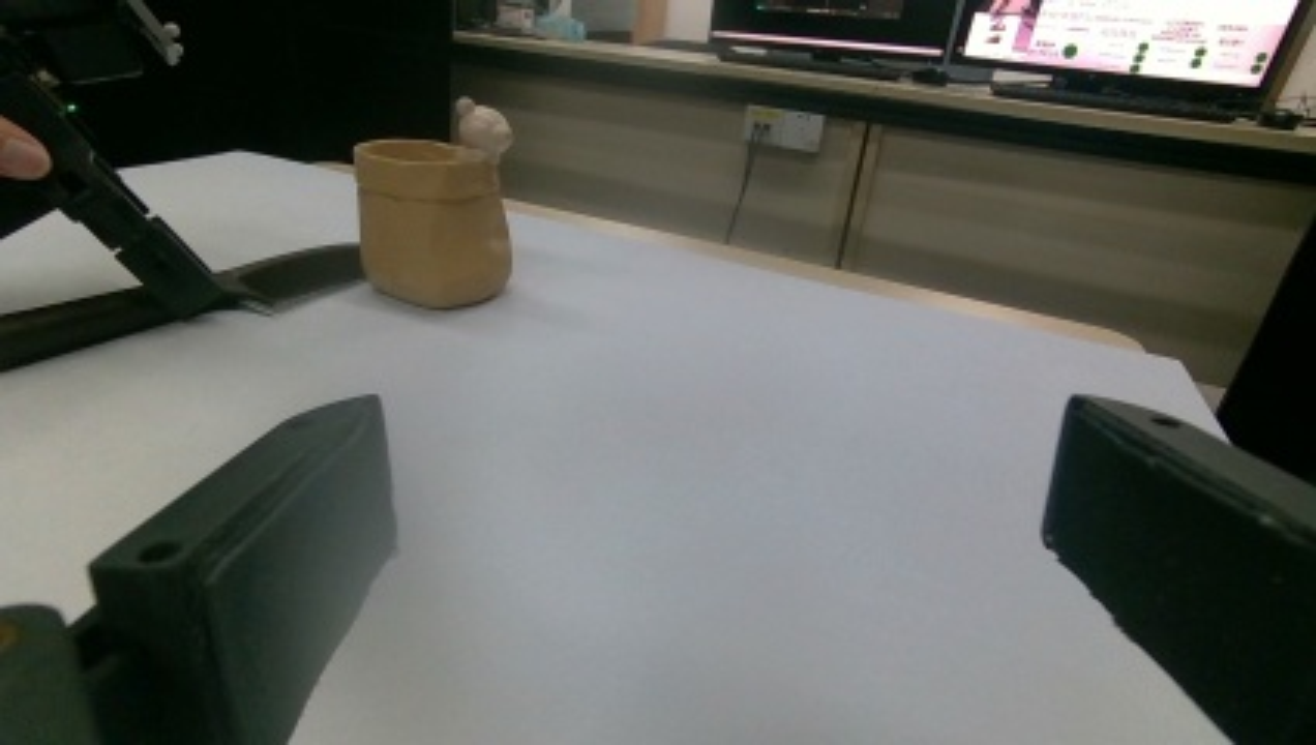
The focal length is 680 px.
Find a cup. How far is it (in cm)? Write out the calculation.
Pixel: (432, 221)
Edges: (358, 206), (504, 206)
Size in the image = 504 - 358 = 146 px
Actual size ~ 7.6 cm
Distance = focal length * actual size / size in the image = 680 * 7.6 / 146 = 35.4 cm
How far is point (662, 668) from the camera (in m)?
0.179
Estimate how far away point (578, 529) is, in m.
0.224
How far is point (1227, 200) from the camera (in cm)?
118.1
